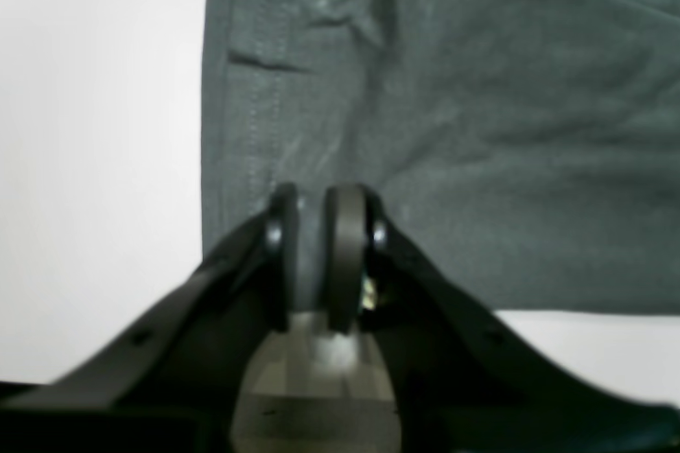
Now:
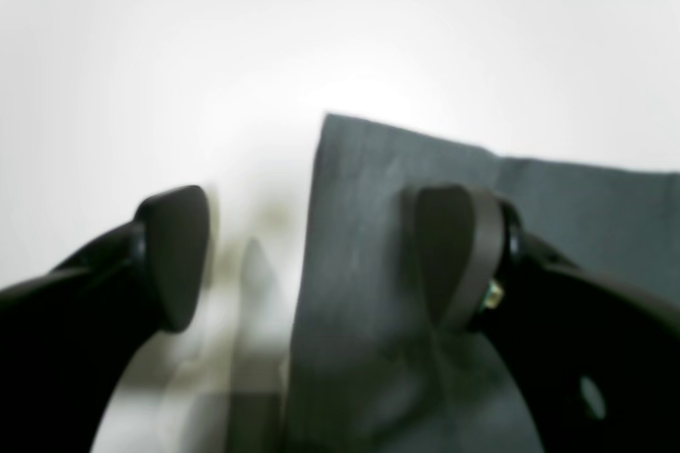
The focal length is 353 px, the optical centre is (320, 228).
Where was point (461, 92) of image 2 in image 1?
out of view
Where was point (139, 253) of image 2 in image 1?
on the gripper
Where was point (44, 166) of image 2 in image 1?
out of view
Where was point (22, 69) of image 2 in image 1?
out of view
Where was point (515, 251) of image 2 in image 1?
on the gripper
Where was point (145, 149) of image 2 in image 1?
out of view
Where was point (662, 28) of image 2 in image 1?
out of view
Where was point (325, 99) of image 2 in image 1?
out of view
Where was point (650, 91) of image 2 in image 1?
out of view
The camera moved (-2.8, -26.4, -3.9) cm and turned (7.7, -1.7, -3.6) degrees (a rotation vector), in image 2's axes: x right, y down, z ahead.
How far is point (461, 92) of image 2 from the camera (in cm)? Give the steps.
Match in image 1: out of view, so can't triangulate
Depth: about 14.0 cm
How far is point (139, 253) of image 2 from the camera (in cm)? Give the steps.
Match in image 1: it moves with the camera, so can't triangulate
Depth: about 7.3 cm
